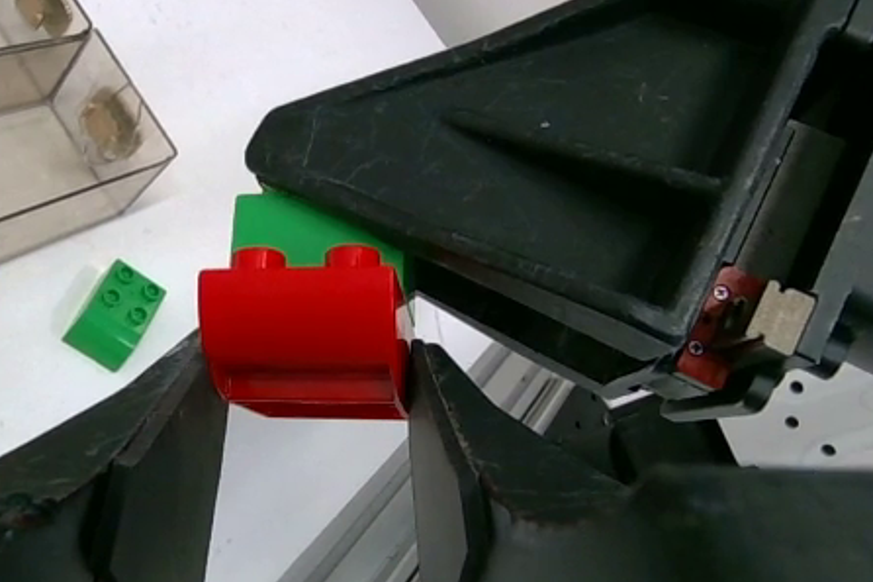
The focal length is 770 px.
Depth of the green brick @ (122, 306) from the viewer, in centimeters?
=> 39.0 centimeters
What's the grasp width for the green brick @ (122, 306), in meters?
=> 0.032 meters
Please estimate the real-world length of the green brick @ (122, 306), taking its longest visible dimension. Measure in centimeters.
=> 4.9 centimeters
